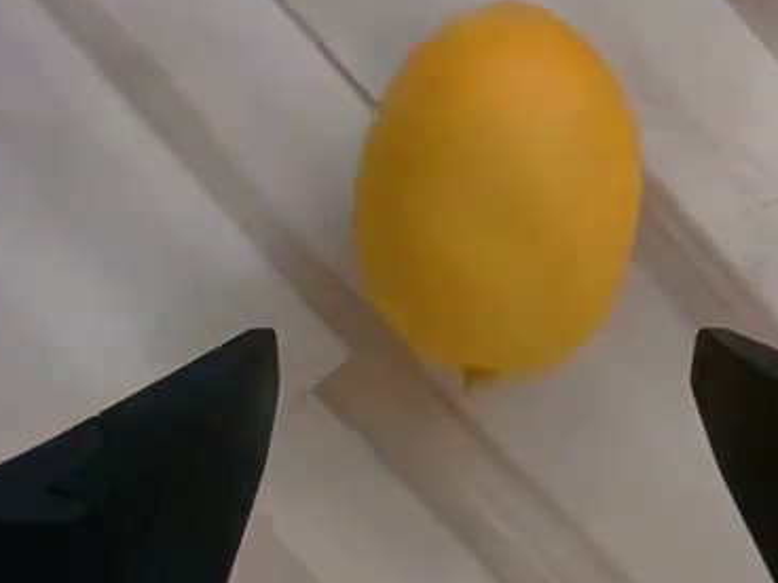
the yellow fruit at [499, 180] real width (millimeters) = 53
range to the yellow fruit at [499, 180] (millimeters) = 120
